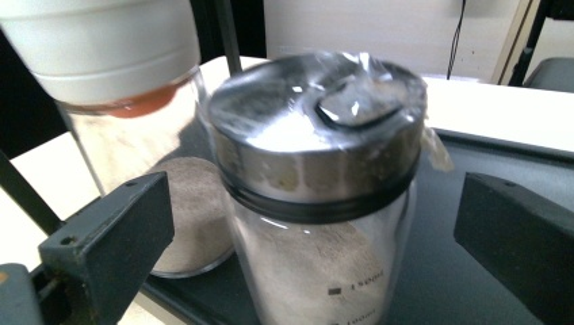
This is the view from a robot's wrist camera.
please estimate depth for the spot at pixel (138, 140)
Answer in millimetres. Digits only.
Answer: 136
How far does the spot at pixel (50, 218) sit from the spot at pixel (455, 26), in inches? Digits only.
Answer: 66.3
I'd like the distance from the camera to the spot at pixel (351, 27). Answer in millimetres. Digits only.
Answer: 1652
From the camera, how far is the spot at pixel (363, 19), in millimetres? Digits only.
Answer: 1596
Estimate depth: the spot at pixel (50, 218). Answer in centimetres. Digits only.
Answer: 22.9
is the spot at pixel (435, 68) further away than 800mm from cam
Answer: yes
